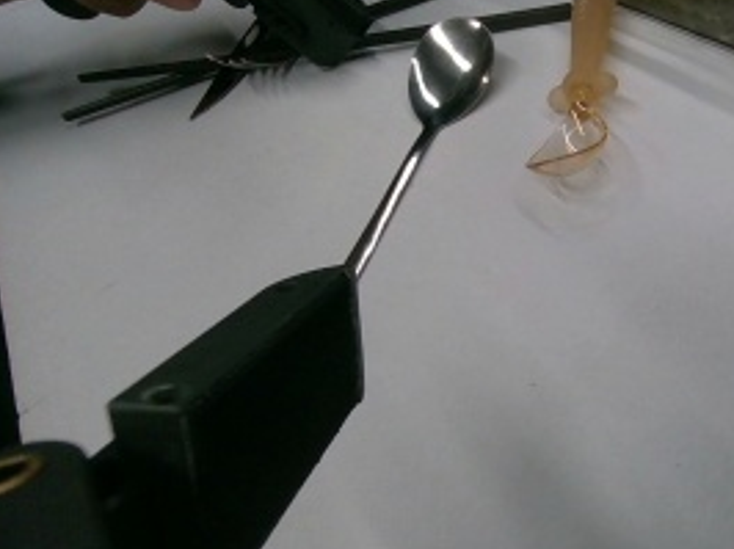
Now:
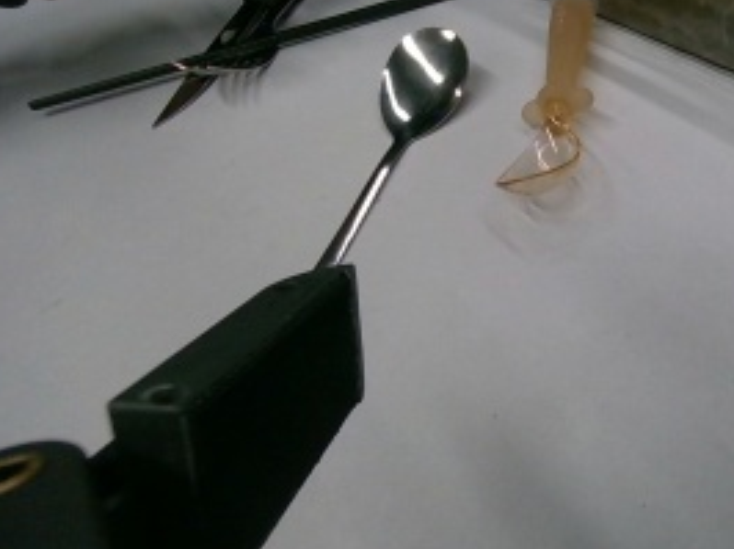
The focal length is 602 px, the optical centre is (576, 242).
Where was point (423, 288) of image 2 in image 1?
[458, 267]
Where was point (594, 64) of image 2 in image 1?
[617, 51]
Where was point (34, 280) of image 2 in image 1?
[87, 264]
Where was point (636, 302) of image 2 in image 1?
[664, 277]
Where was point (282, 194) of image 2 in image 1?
[318, 180]
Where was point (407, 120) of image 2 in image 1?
[436, 106]
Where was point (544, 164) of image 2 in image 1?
[572, 146]
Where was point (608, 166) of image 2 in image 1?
[633, 149]
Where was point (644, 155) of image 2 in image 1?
[668, 138]
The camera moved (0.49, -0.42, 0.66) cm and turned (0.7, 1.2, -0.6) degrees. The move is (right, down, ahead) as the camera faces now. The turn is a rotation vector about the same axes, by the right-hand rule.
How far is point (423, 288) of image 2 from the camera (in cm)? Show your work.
In image 1: (458, 267)
Lens distortion: small
With the camera's turn undone = (458, 267) rotated by (-0.7, -1.2, 0.6) degrees = (444, 273)
Disparity in x = 444 − 423 = 21 px
Pixels from centre = 444 − 576 = -132 px
Depth = (focal length × move right − pixels from centre × move ahead) ÷ disparity = (602 × 0.49 − (-132) × 0.66) ÷ 21 = (294.98 − (-87.12)) ÷ 21 = 382.1 ÷ 21 = 18.2 cm
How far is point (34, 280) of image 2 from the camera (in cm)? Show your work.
In image 1: (87, 264)
Lens distortion: small
With the camera's turn undone = (87, 264) rotated by (-0.7, -1.2, 0.6) degrees = (65, 267)
Disparity in x = 65 − 34 = 31 px
Pixels from centre = 65 − 576 = -511 px
Depth = (focal length × move right − pixels from centre × move ahead) ÷ disparity = (602 × 0.49 − (-511) × 0.66) ÷ 31 = (294.98 − (-337.26)) ÷ 31 = 632.24 ÷ 31 = 20.4 cm
